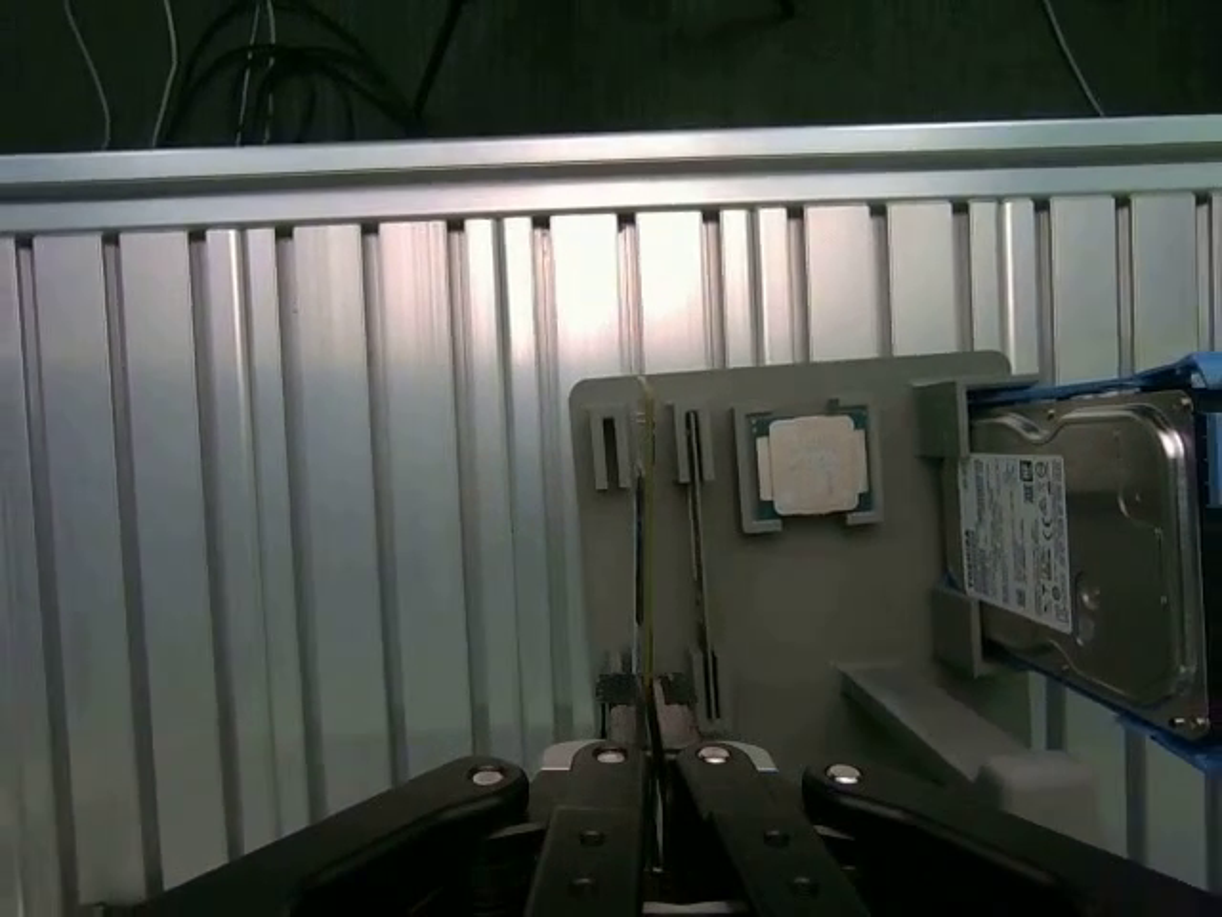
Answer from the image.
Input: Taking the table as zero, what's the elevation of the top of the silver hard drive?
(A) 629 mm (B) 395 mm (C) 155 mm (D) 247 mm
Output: C
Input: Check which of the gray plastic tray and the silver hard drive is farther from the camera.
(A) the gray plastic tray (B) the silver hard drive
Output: A
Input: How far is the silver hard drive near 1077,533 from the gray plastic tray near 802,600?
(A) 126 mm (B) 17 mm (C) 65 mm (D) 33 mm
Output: A
